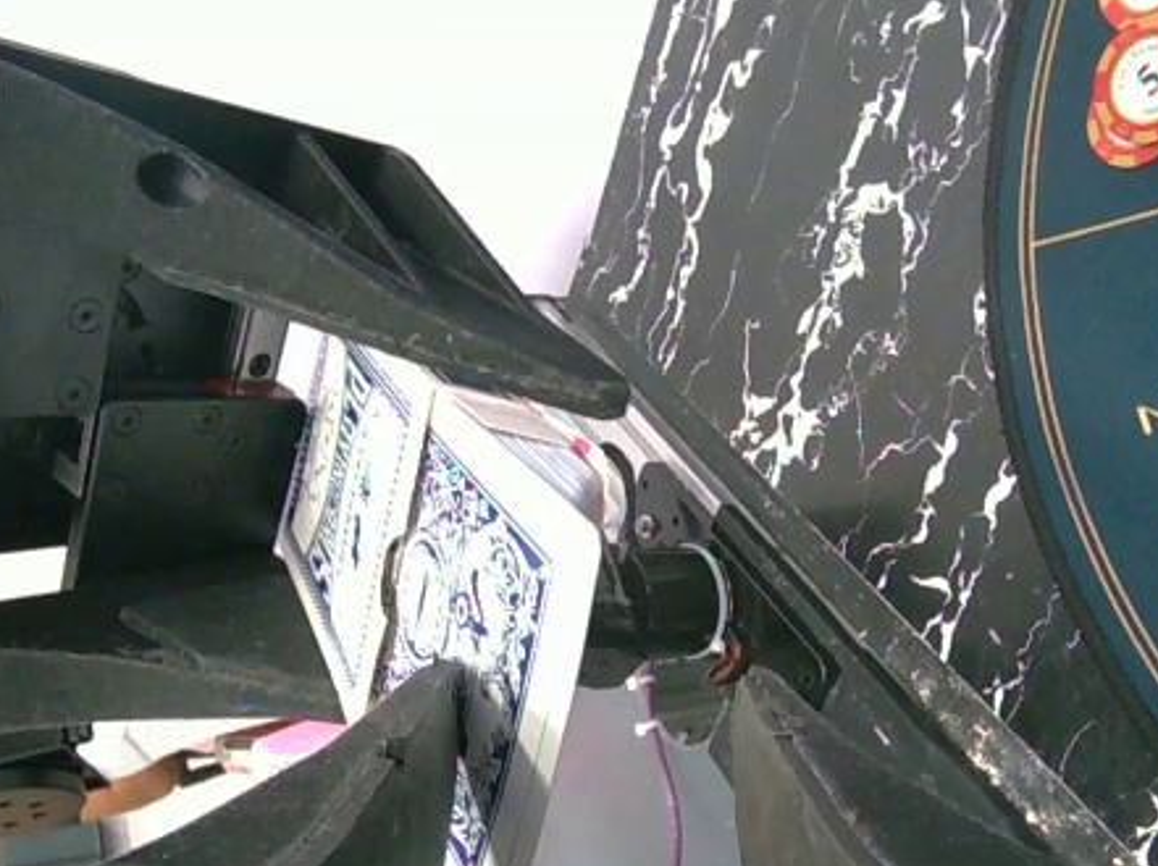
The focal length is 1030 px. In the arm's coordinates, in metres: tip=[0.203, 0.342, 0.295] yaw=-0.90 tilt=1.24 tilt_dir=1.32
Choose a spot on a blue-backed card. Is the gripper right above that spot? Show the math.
Blue-backed card: pixel (476, 623)
Where the gripper would land: (595, 690)
Offset right in the picture ≈ -0.005 m
Offset up in the picture ≈ 0.010 m
Picture right, in the arm's axes = (cos(yaw), sin(yaw)) = (cos(-0.90), sin(-0.90)) = (0.622, -0.783)
Picture up, in the arm's axes = (-sin(yaw), cos(yaw)) = (0.783, 0.622)
Move = offset right · picture right + offset up · picture up = -0.005 · (0.622, -0.783) + 0.010 · (0.783, 0.622) = (0.005, 0.010) m
Goal = tip + move = (0.203, 0.342) + (0.005, 0.010) = (0.208, 0.352) m
Distance to move = √(0.005² + 0.010²) = 0.011 m
Lined up (within 0.02 m)? 0.011 < 0.02, so yes
